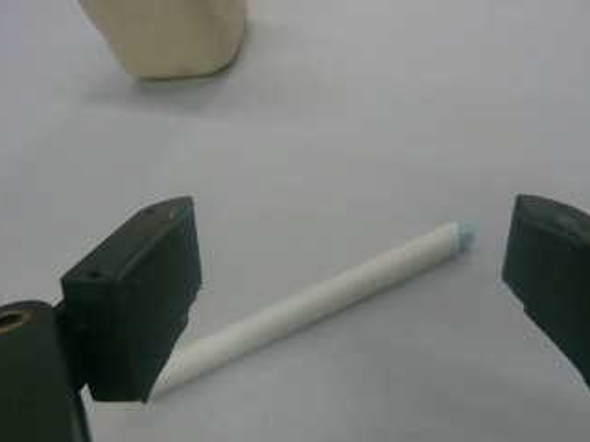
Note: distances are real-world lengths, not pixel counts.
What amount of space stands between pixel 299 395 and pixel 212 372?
3.6cm

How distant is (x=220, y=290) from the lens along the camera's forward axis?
182 mm

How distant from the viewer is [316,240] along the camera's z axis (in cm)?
18.6

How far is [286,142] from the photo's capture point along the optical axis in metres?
0.225

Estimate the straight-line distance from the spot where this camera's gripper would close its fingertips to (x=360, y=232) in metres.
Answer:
0.074

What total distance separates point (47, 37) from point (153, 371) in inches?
14.94

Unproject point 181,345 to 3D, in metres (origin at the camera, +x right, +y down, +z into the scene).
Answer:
(-0.047, 0.052, 0.171)

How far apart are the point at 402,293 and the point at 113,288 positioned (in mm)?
122

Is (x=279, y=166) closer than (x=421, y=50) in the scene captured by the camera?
Yes

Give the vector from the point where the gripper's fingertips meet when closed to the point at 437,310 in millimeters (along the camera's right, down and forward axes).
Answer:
(40, 29, 45)

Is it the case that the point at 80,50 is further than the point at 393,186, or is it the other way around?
the point at 80,50

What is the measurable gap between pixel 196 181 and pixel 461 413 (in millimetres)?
167

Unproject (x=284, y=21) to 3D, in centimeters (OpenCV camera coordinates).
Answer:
(-0.7, -14.7, 29.6)

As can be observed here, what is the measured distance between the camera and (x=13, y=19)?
38.8 centimetres

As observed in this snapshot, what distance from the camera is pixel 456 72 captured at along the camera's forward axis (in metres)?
0.230

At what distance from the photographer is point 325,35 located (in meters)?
0.276

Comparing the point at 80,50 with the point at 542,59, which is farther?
the point at 80,50

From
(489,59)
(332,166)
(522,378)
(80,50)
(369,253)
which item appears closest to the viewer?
(522,378)

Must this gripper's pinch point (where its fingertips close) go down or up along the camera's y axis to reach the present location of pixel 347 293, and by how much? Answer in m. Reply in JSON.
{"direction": "down", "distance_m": 0.024}

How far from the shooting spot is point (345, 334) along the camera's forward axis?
0.159m

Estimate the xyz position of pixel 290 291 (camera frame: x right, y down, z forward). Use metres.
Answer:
(-0.002, 0.031, 0.175)

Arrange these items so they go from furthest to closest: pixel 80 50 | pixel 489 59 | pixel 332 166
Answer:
pixel 80 50 > pixel 489 59 > pixel 332 166

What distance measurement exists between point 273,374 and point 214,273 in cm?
5.6

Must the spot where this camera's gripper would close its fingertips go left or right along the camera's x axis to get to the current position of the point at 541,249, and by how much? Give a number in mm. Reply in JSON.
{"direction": "right", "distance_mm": 36}

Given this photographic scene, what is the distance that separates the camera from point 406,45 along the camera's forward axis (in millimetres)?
253

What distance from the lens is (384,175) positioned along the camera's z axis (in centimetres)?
19.9

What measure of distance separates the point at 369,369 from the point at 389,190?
0.280 ft
